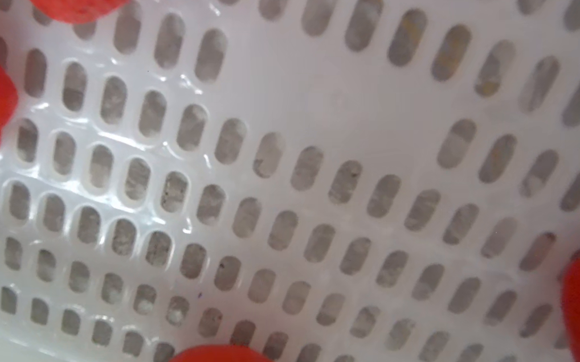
1. In the actual world, point (165, 274) is how far from point (62, 239)? [mm] Leave out the unit.
31
2. Please report the distance between the lens and point (62, 239). [mm] Leave out the unit.
100
3. Given 57 mm, is point (1, 279) nearer the camera than that? Return a boolean.
False
4. What distance is there between point (221, 231) and point (530, 87)? [mm] Leave out the unit.
78
